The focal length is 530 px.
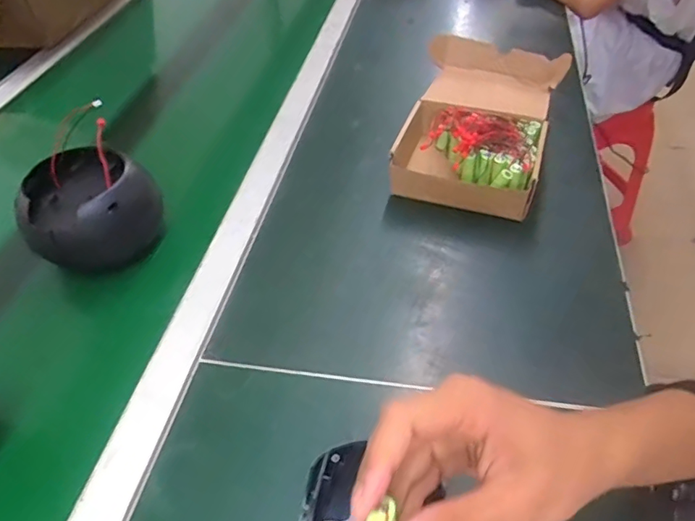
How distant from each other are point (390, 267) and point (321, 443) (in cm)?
19.7

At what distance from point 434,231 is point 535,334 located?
16.9 centimetres

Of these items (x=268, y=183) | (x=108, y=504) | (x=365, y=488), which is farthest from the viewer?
(x=268, y=183)

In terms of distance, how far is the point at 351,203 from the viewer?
62.9 centimetres

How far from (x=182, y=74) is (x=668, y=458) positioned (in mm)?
1963

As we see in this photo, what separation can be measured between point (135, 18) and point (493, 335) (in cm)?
108.2

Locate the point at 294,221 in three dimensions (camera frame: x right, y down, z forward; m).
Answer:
(-0.060, -0.046, 0.613)

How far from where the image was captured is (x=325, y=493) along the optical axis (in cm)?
34.2

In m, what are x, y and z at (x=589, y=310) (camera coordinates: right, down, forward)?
(0.235, 0.048, 0.494)

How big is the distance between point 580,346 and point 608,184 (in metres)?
1.184

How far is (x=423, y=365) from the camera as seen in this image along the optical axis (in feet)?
1.543

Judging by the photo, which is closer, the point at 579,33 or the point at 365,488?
the point at 365,488

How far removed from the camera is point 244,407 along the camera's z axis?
0.460 meters

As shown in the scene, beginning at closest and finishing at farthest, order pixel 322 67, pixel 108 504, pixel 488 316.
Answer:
1. pixel 108 504
2. pixel 488 316
3. pixel 322 67

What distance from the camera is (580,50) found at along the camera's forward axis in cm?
106.9

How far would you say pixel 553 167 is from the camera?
64.0 cm

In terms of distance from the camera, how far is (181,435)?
1.447ft

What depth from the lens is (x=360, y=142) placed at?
693 mm

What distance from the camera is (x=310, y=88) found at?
2.634ft

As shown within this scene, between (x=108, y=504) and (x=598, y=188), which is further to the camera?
(x=598, y=188)

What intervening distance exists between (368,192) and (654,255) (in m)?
1.199

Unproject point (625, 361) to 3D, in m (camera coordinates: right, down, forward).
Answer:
(0.250, 0.091, 0.454)
